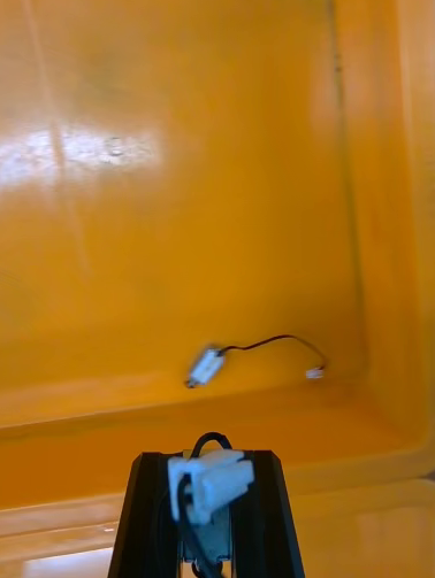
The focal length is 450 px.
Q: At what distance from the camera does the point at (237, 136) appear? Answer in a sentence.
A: The distance from the camera to the point at (237, 136) is 234 millimeters.
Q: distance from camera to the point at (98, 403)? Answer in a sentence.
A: The distance from the camera to the point at (98, 403) is 275 millimeters.
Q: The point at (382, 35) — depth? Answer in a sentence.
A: The distance from the camera to the point at (382, 35) is 176 millimeters.
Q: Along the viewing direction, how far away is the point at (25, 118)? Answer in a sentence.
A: The camera's distance to the point at (25, 118) comes out to 230 millimeters.
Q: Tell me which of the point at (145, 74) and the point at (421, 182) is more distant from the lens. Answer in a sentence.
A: When the point at (145, 74) and the point at (421, 182) are compared by camera distance, the farther is the point at (145, 74).
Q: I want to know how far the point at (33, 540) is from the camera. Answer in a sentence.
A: Judging by eye, the point at (33, 540) is 223 millimeters from the camera.
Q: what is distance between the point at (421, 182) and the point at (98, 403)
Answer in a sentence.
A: The straight-line distance between the point at (421, 182) and the point at (98, 403) is 212 millimeters.
